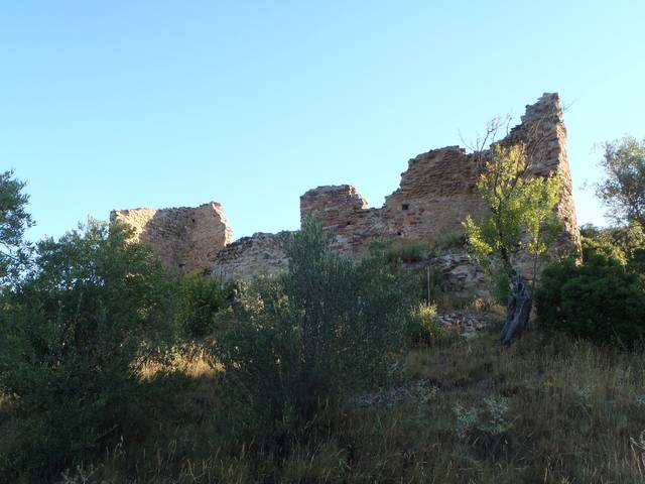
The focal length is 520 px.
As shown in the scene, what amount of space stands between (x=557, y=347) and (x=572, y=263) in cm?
164

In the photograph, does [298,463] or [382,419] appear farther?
[382,419]

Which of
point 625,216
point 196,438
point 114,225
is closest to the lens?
point 196,438

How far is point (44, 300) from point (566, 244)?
10.0 metres

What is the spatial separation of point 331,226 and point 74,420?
38.4 ft

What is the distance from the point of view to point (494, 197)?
954 cm

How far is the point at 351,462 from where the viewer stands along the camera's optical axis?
4.30 metres

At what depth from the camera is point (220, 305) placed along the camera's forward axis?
11.5 m

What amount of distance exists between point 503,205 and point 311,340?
5.70 metres

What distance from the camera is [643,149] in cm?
1891

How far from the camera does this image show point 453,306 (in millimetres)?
10430

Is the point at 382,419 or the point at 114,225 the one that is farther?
the point at 114,225

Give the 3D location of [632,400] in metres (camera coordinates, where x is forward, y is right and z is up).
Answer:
(5.46, 3.23, -1.65)

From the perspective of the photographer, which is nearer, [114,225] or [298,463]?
[298,463]

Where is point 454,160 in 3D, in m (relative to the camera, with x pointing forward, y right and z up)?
(15.62, 3.92, 2.42)

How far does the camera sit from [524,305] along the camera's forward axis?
8.28m

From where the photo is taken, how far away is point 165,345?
220 inches

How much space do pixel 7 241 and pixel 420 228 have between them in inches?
410

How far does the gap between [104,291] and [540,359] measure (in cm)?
557

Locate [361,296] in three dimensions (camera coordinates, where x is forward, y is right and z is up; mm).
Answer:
(5301, 393, -556)

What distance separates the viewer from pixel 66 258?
5.32 meters

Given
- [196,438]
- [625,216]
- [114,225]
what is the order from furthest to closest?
[625,216] > [114,225] > [196,438]

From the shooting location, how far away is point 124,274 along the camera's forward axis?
18.1ft
